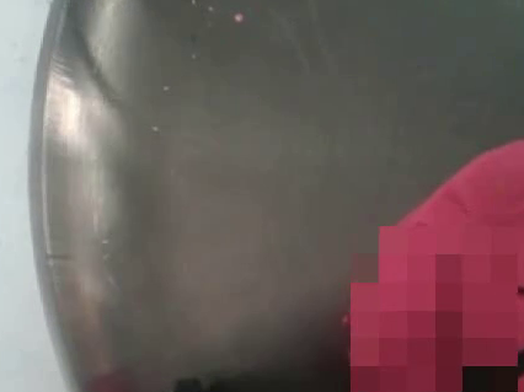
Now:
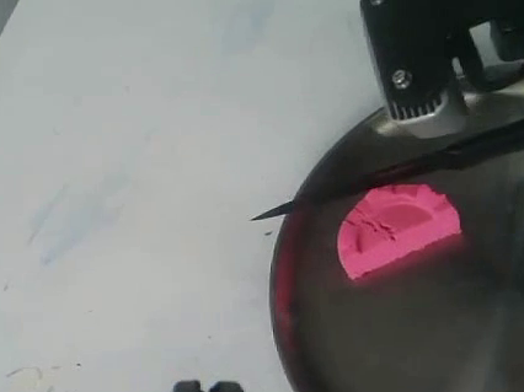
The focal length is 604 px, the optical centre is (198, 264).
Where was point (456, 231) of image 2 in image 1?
out of view
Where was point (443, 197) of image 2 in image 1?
out of view
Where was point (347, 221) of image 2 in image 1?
out of view
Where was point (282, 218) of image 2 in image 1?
out of view
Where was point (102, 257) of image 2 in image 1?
out of view
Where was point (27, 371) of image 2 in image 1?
out of view
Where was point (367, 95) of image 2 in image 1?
out of view
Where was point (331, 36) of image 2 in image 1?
out of view
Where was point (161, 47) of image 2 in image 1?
out of view
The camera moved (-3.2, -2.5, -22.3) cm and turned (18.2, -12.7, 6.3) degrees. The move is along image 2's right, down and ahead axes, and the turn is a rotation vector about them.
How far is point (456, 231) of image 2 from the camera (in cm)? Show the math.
Same point in image 1: out of view, so can't triangulate
Depth ≈ 34.5 cm
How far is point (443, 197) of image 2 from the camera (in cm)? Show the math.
Same point in image 1: out of view, so can't triangulate
Depth ≈ 34.3 cm
